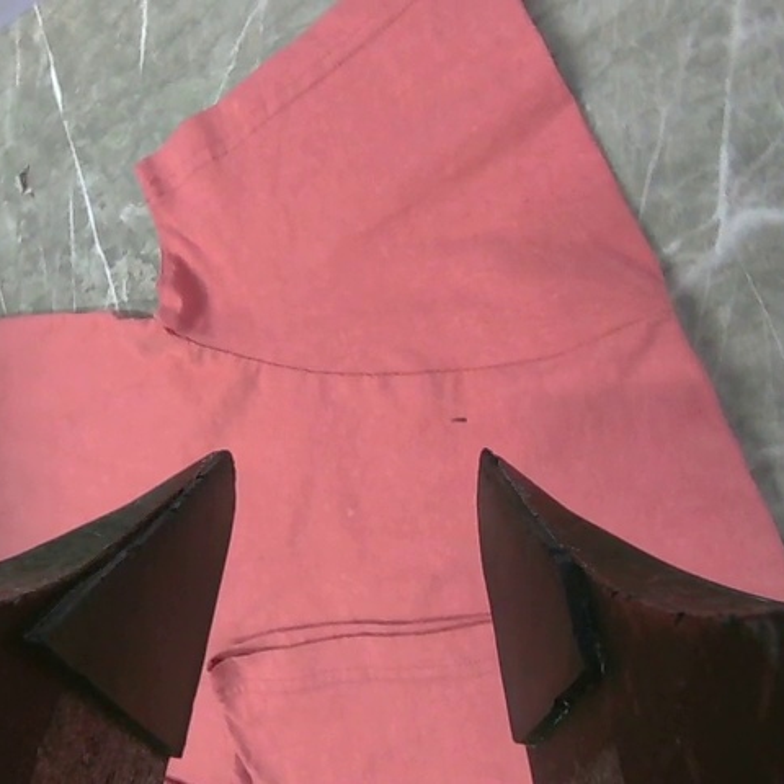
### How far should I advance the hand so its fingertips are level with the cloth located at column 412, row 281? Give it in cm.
Estimated 11.5 cm.

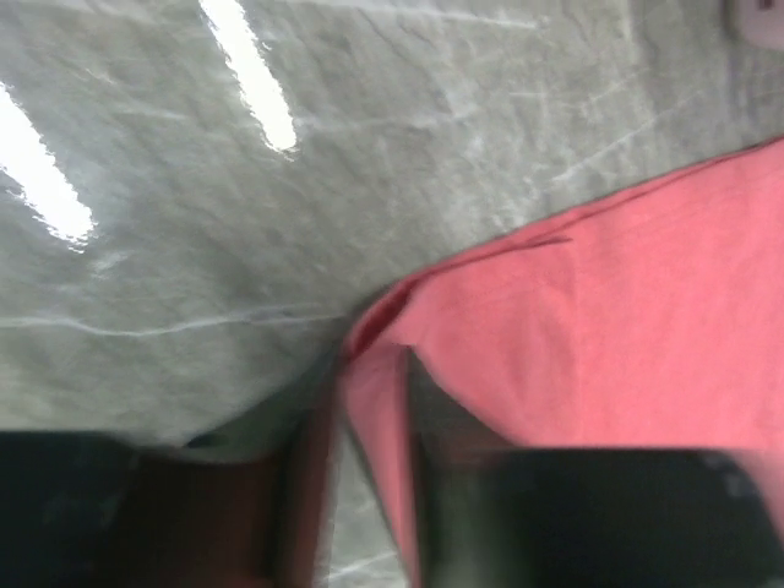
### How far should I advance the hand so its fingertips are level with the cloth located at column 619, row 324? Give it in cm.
Estimated 6.0 cm.

